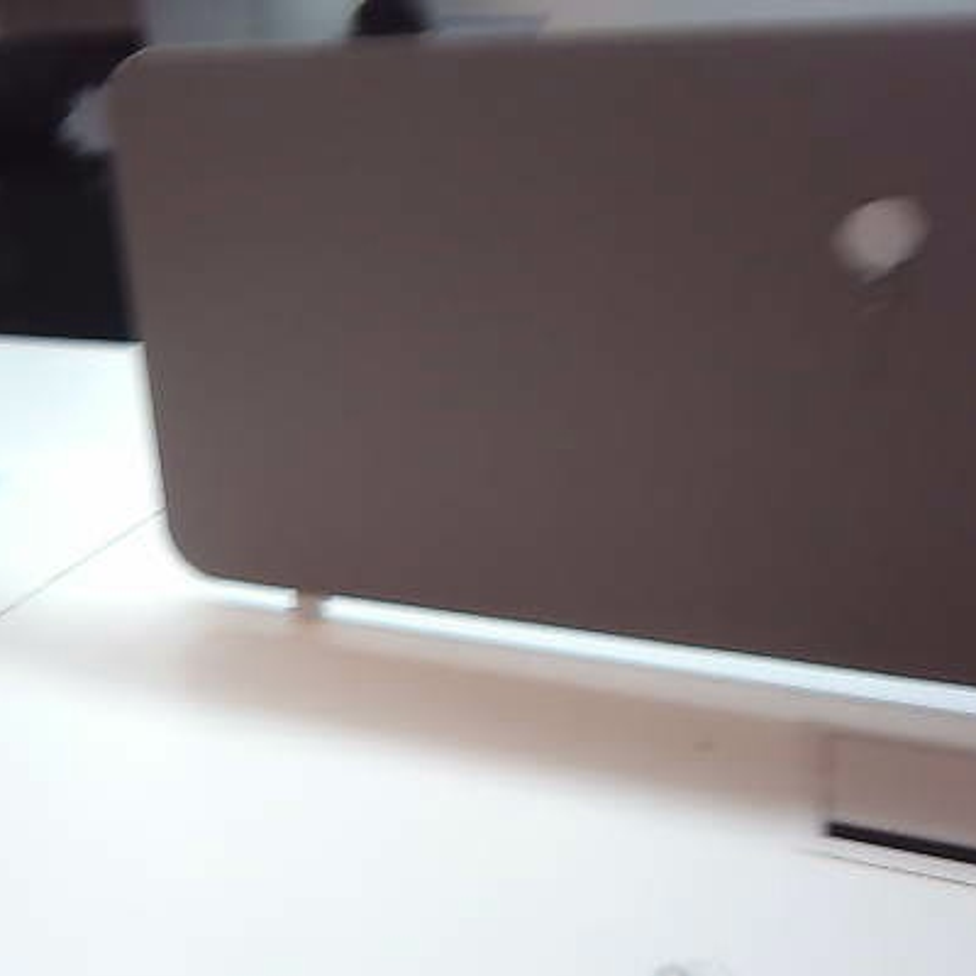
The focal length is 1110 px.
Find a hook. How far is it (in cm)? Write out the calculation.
Pixel: (882, 233)
Edges: (863, 206), (903, 267)
Apparent size = sqrt((903 - 863)**2 + (267 - 206)**2) = 73 px
Real size ~ 3.4 cm
Depth = focal length * real size / apparent size = 1110 * 3.4 / 73 = 51.7 cm
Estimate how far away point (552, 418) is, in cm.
60.9
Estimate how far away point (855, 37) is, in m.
0.491
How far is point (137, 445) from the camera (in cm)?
111.4
